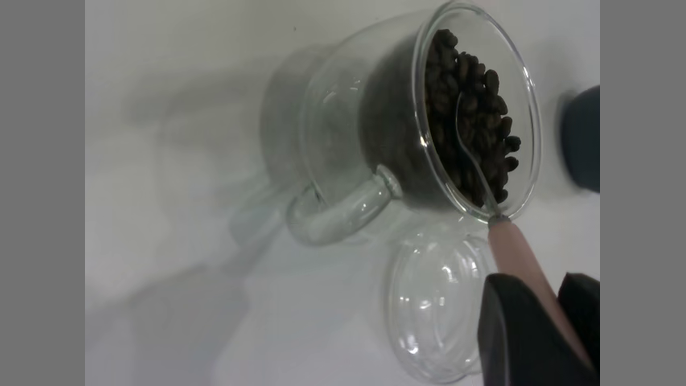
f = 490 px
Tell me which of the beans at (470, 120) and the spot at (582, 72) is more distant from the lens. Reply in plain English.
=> I think the spot at (582, 72).
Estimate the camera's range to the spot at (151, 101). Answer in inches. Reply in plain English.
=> Close to 7.5 in.
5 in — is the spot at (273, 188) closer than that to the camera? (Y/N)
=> N.
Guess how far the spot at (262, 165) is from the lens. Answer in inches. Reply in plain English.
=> Close to 8.7 in.
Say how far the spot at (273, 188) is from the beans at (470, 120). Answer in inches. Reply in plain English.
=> Around 3.6 in.
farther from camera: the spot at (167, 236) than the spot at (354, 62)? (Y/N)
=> N.
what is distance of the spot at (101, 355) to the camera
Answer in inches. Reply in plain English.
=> The spot at (101, 355) sits about 6.7 in away.
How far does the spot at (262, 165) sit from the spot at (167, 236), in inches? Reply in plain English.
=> Roughly 2.1 in in a straight line.
